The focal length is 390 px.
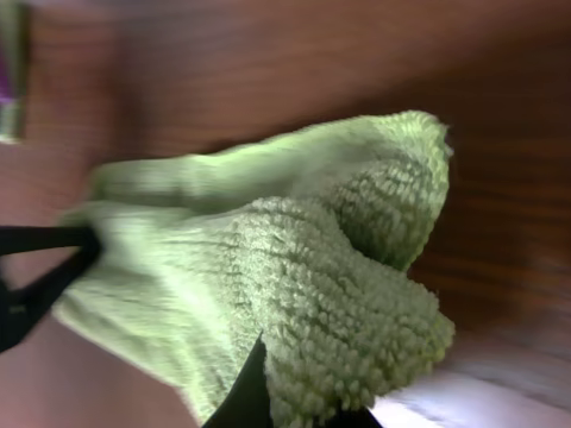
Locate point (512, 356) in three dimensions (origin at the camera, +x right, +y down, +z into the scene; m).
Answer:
(0.068, 0.043, 0.114)

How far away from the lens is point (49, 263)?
0.335m

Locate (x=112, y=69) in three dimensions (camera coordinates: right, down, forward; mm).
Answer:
(-113, -94, 251)

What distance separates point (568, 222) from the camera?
0.340 feet

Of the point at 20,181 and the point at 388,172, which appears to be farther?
the point at 20,181

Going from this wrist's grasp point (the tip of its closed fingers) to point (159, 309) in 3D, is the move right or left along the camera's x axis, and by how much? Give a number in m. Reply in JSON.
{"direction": "left", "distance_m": 0.069}

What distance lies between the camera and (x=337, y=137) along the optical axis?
141 millimetres

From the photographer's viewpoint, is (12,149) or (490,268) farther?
(12,149)

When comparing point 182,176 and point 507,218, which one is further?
point 182,176

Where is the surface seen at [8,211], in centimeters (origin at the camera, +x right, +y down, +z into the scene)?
(-28.7, -0.3, 39.9)

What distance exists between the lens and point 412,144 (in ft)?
0.394

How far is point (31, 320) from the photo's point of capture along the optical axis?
222 millimetres

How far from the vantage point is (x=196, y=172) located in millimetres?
195

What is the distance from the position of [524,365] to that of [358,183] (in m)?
0.072

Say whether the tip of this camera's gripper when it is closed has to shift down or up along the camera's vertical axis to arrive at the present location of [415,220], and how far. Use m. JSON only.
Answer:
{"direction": "up", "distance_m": 0.032}

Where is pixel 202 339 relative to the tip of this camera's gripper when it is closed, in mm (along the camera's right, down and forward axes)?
(-41, 27, 95)

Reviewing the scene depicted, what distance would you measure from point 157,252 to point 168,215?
0.066 ft

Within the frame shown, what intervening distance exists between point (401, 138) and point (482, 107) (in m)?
0.025

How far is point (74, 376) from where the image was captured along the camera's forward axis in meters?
0.318

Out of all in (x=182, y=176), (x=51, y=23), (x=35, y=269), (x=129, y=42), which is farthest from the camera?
(x=35, y=269)

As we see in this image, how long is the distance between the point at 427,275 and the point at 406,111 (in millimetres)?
56

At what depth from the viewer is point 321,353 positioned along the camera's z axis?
73 millimetres

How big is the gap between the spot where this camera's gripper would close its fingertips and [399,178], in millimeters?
60

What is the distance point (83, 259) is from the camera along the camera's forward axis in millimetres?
249

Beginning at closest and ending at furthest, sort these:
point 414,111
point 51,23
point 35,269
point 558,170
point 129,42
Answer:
1. point 558,170
2. point 414,111
3. point 129,42
4. point 51,23
5. point 35,269

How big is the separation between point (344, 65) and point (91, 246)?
198mm

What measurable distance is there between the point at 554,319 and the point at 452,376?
0.037 meters
